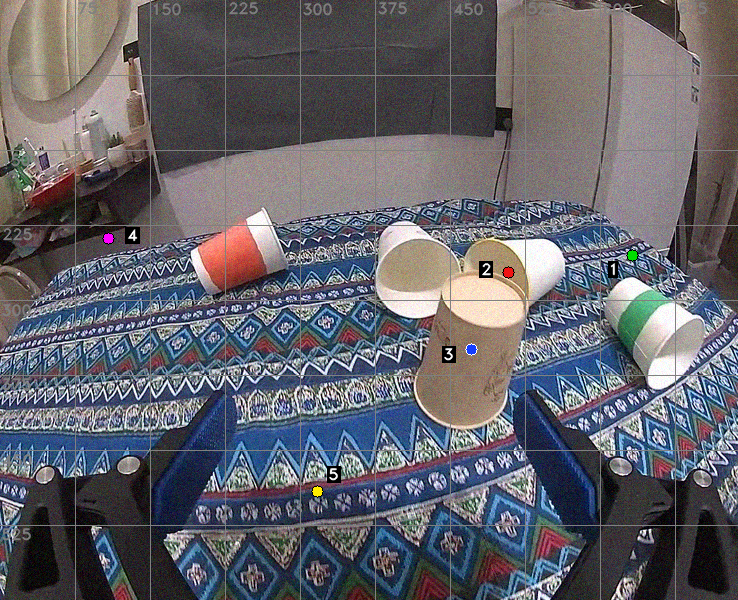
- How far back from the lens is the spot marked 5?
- 0.18 m.
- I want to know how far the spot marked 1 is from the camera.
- 0.39 m.
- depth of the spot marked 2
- 0.28 m.
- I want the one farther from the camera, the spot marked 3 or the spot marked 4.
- The spot marked 4.
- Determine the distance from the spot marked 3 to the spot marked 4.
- 1.34 m.
